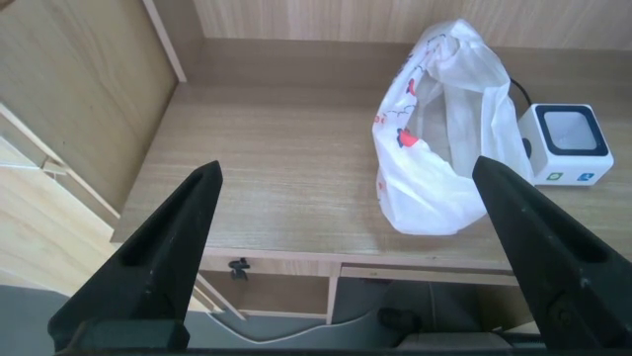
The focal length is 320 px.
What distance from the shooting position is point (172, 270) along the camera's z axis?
0.089 metres

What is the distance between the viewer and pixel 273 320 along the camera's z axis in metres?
1.057

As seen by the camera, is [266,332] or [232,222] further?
[266,332]

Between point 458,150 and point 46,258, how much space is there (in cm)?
83.0

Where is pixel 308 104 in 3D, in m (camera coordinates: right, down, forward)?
(-0.011, -0.145, 0.591)

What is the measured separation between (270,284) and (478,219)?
713 millimetres

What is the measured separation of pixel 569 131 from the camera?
1.574 ft

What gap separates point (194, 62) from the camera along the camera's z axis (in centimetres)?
64.6

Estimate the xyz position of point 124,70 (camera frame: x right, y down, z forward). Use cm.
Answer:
(-28.0, -17.0, 48.4)

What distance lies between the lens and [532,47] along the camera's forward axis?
0.690 m

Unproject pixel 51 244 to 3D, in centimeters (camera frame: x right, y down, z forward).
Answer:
(-48.3, 10.9, 60.4)

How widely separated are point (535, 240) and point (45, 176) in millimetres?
488

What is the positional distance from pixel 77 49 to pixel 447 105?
54.3 centimetres

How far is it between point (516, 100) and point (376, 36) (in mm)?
298

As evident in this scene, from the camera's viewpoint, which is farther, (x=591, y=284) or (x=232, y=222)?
(x=232, y=222)

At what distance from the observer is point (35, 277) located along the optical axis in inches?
33.44

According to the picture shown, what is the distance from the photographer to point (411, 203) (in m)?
0.395

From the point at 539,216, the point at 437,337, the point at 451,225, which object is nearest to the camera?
the point at 539,216

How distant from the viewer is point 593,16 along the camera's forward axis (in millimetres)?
631

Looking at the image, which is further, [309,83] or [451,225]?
[309,83]

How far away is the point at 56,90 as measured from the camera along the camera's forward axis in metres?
0.377

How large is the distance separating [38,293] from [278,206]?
1189mm

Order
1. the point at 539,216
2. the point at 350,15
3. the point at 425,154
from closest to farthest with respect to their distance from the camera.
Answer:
the point at 539,216
the point at 425,154
the point at 350,15
